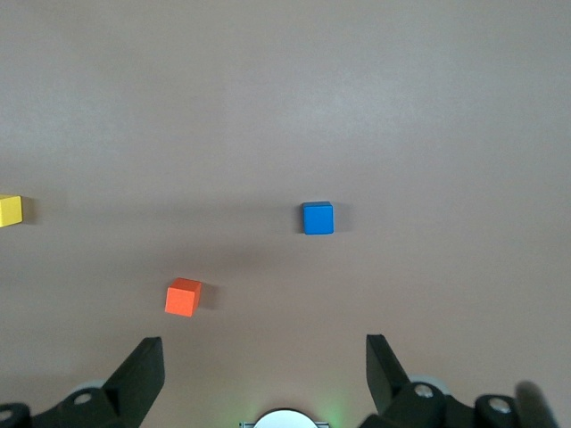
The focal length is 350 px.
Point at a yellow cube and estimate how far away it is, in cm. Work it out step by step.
Location: (11, 204)
Opposite edges: (11, 195), (11, 224)
Span in the image = 224 - 195 = 29 px
Real span ~ 5.2 cm
Depth = focal length * real span / span in the image = 350 * 5.2 / 29 = 62.8 cm
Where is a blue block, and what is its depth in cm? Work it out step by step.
Location: (318, 213)
Opposite edges: (318, 201), (318, 234)
Span in the image = 234 - 201 = 33 px
Real span ~ 5.5 cm
Depth = focal length * real span / span in the image = 350 * 5.5 / 33 = 58.3 cm
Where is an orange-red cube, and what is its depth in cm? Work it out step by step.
Location: (183, 293)
Opposite edges: (179, 314), (186, 279)
Span in the image = sqrt((186 - 179)**2 + (314 - 279)**2) = 36 px
Real span ~ 6.4 cm
Depth = focal length * real span / span in the image = 350 * 6.4 / 36 = 62.2 cm
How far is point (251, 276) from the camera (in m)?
0.660
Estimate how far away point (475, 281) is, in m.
0.650
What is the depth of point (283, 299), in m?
0.666
